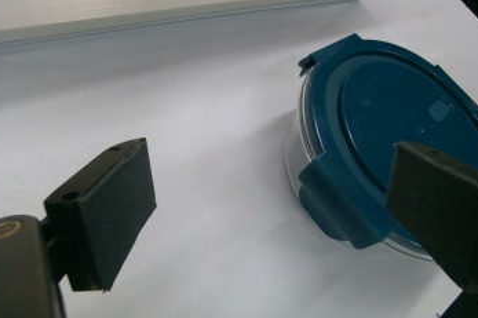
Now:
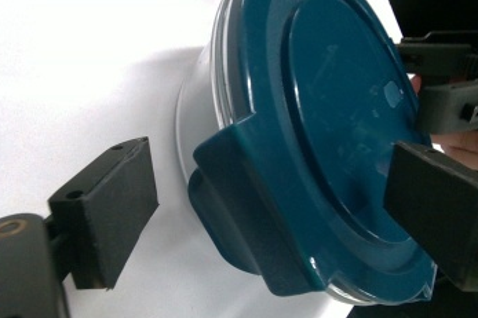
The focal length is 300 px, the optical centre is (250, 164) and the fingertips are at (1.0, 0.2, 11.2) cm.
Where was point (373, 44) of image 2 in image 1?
[419, 81]
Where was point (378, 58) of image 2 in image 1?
[422, 87]
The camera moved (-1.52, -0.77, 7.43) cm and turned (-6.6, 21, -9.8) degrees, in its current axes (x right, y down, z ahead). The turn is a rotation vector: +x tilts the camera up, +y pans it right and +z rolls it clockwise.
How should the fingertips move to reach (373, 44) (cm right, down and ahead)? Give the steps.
In image 1: (419, 81)
Lens distortion: small
Corrected for the turn = (419, 81) rotated by (6.6, -21, 9.8) degrees = (310, 74)
Parallax in x = 310 − 373 = -63 px
Pixels from centre = 310 − 250 = 60 px
Depth = (focal length × move right − pixels from centre × move ahead) ÷ parallax = (300 × (-1.52) − 60 × 7.43) ÷ (-63) = (-456 − 445.8) ÷ (-63) = -901.8 ÷ (-63) = 14.3 cm
Right of the camera = (x − centre x) × depth ÷ focal length = (373 − 250) × 14.3 ÷ 300 = 5.9 cm
Down from the camera = (y − centre y) × depth ÷ focal length = (44 − 164) × 14.3 ÷ 300 = -5.7 cm
Offset = (right, down, depth) − fingertips = (5.9, -5.7, 14.3) − (1.0, 0.2, 11.2) = (4.9, -5.9, 3.1) cm
Would the fingertips close on that exact spot? no
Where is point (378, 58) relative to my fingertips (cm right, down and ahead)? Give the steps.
In image 1: (422, 87)
Lens distortion: small
Corrected for the turn = (422, 87) rotated by (6.6, -21, 9.8) degrees = (312, 80)
Parallax in x = 312 − 378 = -66 px
Pixels from centre = 312 − 250 = 62 px
Depth = (focal length × move right − pixels from centre × move ahead) ÷ parallax = (300 × (-1.52) − 62 × 7.43) ÷ (-66) = (-456 − 460.66) ÷ (-66) = -916.66 ÷ (-66) = 13.9 cm
Right of the camera = (x − centre x) × depth ÷ focal length = (378 − 250) × 13.9 ÷ 300 = 5.9 cm
Down from the camera = (y − centre y) × depth ÷ focal length = (58 − 164) × 13.9 ÷ 300 = -4.9 cm
Offset = (right, down, depth) − fingertips = (5.9, -4.9, 13.9) − (1.0, 0.2, 11.2) = (4.9, -5.1, 2.7) cm
Would the fingertips close on that exact spot? no
